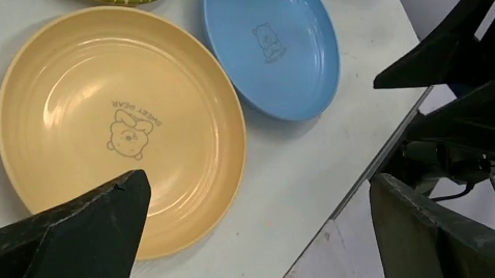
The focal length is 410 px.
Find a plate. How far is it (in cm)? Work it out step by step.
Position in the image: (112, 90)
Opposite edges: (5, 76), (241, 178)
Apparent size = √((241 - 5)² + (178 - 76)²) = 257 px
Real size ≈ 19.6 cm
Depth = focal length × real size / apparent size = 410 × 19.6 / 257 = 31.3 cm
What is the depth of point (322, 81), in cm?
49.8
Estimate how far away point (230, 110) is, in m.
0.385
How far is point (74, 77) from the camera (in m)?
0.313
